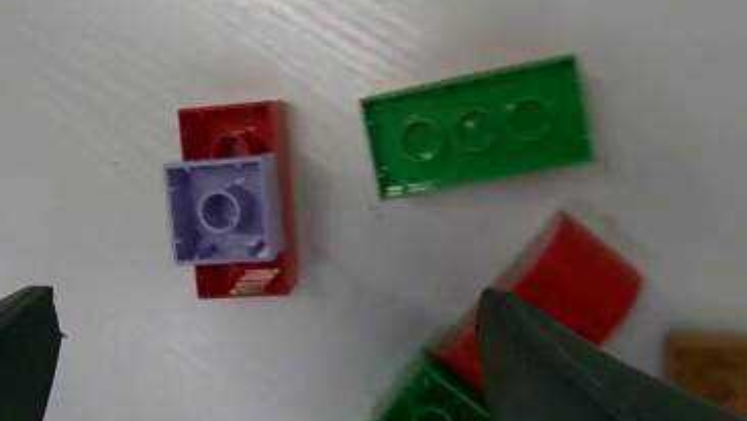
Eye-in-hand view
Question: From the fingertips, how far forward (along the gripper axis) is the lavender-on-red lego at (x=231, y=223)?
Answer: 2.9 inches.

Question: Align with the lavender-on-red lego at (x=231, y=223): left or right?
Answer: Left.

